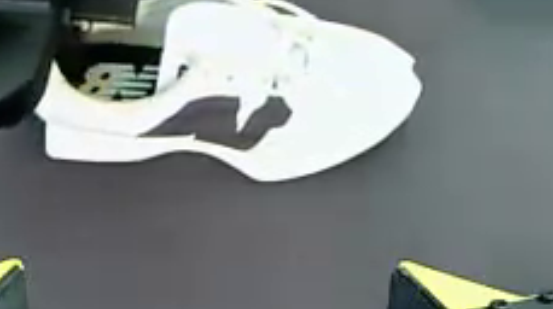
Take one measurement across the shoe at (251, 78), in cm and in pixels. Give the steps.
Physical span ≈ 25.4 cm
Endpoints: (74, 60), (419, 96)
Apparent span = √((419 − 74)² + (96 − 60)²) = 347 px
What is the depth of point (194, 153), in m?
0.38
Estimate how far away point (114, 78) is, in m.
0.35
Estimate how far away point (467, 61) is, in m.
0.44
